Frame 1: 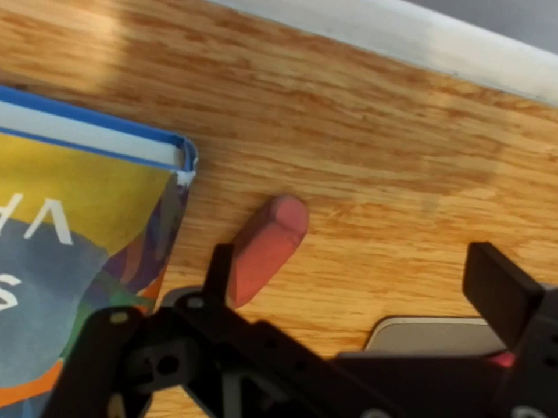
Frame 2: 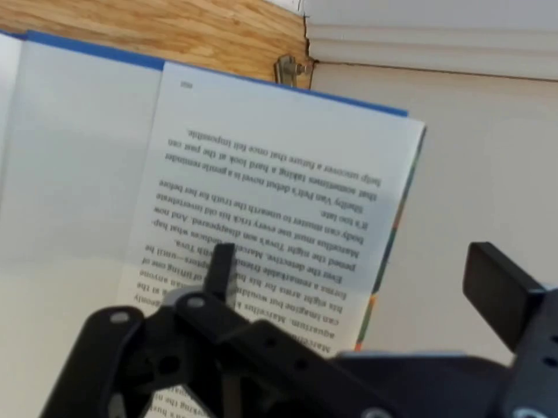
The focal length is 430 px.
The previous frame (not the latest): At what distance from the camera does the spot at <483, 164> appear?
0.190 meters

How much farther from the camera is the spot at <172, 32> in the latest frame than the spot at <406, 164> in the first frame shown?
0.074 meters

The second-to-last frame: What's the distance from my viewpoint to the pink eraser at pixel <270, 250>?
0.171 meters

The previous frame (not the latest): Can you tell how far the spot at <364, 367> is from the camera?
0.092 meters

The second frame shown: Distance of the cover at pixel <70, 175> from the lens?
0.169 meters

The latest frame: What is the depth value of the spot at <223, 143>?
0.154 meters

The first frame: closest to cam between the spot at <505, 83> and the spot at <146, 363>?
the spot at <146, 363>

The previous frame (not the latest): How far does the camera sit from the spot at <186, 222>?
0.170 meters

